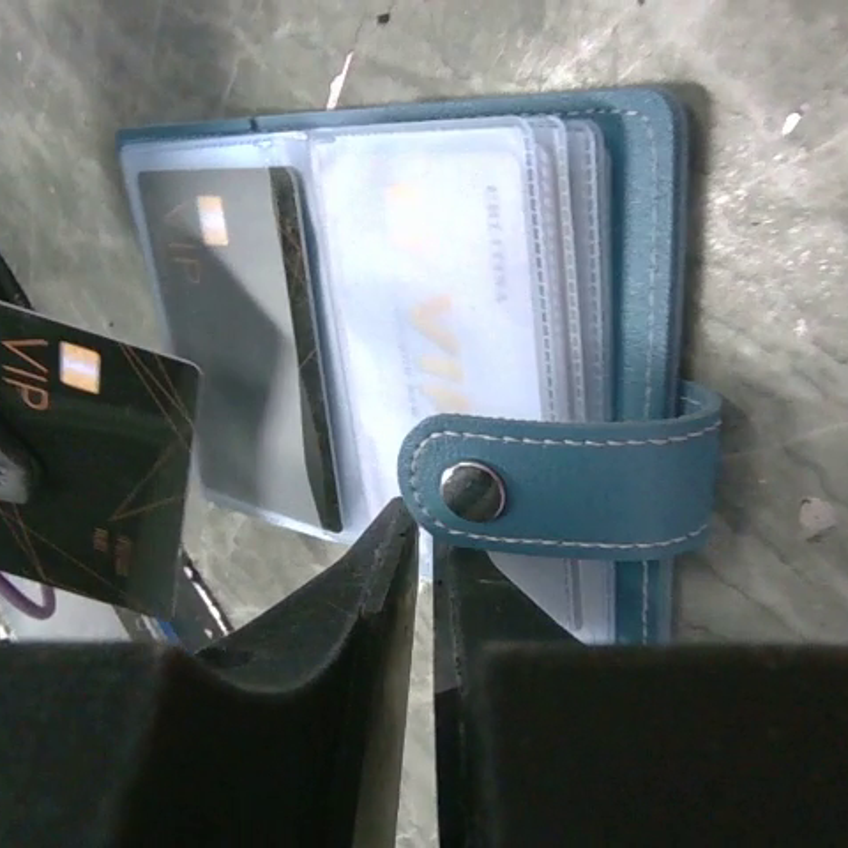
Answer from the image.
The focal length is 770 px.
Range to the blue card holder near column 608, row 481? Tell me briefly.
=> Roughly 4 inches.
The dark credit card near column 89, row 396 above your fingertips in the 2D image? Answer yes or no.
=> Yes.
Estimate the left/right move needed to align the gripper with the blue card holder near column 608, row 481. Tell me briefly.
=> Probably 1 inch to the right.
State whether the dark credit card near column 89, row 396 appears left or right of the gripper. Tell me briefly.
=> From what I can see, left.
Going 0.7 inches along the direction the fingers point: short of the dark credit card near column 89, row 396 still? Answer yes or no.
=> Yes.
